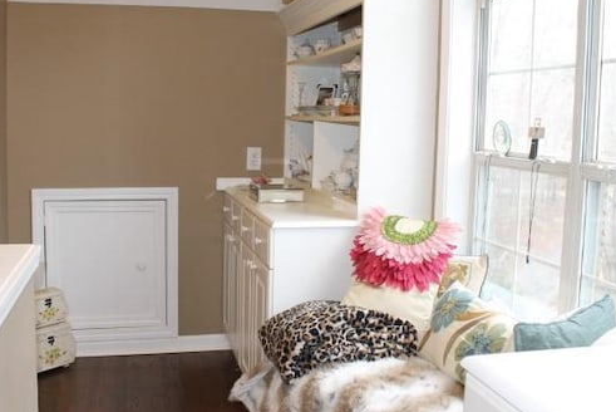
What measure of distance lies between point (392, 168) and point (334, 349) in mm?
925

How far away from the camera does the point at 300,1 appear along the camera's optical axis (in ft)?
11.7

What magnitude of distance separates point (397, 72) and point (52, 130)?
6.71 feet

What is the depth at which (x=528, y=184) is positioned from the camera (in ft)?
8.27

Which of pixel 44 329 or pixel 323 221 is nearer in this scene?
pixel 323 221

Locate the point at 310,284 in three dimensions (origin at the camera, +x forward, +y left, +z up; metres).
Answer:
(2.96, -0.01, -0.31)

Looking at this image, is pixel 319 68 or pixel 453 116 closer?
pixel 453 116

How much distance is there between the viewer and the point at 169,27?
159 inches

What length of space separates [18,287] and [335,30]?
113 inches

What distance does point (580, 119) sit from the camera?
7.24 feet

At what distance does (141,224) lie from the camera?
4.15 m

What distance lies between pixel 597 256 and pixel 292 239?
1.15 meters

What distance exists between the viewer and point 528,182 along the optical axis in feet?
8.27

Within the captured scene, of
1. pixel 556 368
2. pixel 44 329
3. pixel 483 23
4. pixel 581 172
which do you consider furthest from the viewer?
pixel 44 329

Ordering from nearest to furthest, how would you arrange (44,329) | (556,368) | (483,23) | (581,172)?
(556,368), (581,172), (483,23), (44,329)

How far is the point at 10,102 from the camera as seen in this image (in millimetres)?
3895

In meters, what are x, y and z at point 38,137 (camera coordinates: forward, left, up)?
(3.95, 1.46, 0.37)

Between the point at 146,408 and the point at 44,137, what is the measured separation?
5.17ft

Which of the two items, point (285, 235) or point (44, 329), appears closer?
point (285, 235)

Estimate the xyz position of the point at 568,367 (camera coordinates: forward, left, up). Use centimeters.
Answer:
(116, -40, -25)

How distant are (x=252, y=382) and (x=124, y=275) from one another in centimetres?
146

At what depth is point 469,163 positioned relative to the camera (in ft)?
9.56

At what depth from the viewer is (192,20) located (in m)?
4.06
